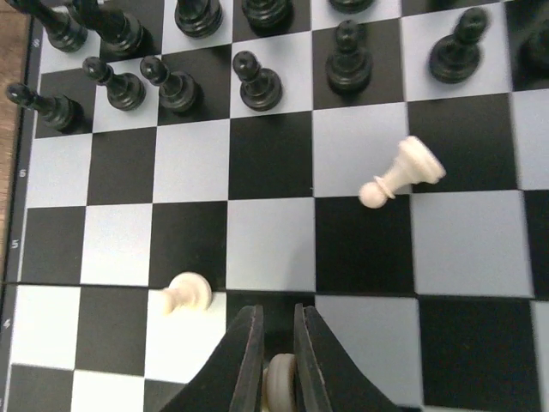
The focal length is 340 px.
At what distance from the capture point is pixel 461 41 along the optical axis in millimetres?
96

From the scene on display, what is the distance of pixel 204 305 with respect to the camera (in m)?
0.12

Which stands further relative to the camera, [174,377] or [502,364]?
[174,377]

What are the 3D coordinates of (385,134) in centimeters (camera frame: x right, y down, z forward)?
(3.8, -2.4, 11.3)

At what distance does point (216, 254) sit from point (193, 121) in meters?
0.05

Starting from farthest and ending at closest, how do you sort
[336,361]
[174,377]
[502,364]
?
1. [174,377]
2. [502,364]
3. [336,361]

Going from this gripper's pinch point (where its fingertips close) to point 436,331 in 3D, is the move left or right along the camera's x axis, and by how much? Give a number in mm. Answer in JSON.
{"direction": "right", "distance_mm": 48}

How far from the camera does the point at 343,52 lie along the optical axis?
10.3 centimetres

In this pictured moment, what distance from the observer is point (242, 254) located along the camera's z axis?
119 mm

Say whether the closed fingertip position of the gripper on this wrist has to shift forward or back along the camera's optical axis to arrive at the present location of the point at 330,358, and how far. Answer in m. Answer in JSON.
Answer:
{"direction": "back", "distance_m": 0.031}

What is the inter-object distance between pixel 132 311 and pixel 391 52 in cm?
13.4

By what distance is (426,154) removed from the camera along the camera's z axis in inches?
3.71

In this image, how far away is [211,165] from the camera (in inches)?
4.99

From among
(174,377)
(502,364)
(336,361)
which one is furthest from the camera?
(174,377)

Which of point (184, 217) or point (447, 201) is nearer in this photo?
point (447, 201)

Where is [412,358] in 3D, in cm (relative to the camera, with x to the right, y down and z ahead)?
(4.3, 4.7, 10.2)

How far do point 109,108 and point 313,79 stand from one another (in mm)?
88

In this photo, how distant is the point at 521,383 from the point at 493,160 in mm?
65

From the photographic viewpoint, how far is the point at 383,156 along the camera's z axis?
0.367 ft

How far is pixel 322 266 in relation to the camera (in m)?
0.11

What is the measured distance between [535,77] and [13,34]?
0.25 m

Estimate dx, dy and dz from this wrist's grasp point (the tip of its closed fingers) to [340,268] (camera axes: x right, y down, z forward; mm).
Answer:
(21, -14, 15)

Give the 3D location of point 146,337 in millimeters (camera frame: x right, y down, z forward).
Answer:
(-47, 49, 124)

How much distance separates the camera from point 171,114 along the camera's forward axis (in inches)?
5.29

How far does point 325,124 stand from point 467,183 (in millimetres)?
50

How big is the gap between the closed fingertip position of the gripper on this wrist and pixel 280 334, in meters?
0.02
